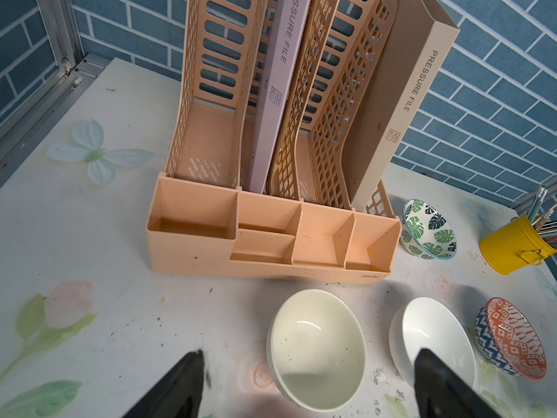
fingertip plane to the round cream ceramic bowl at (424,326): 19.6 centimeters
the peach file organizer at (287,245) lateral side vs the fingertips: Left
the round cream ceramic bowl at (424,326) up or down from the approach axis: Down
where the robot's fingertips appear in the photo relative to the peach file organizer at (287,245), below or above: Below
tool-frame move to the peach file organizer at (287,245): Left by 3.1 centimeters / down by 11.4 centimeters / forward by 22.0 centimeters
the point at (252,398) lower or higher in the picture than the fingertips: Lower
